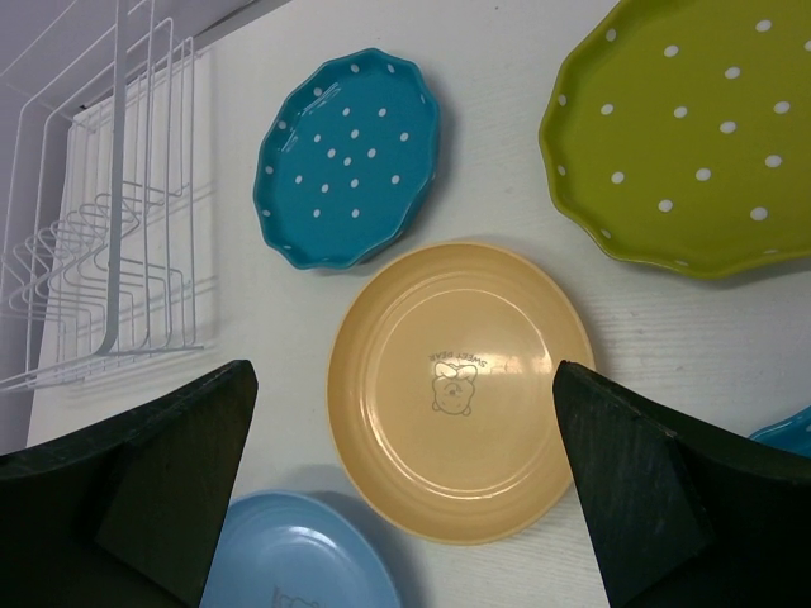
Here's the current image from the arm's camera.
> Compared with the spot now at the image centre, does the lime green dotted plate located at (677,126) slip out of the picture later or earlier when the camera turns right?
later
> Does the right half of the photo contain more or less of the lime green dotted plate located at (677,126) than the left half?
more
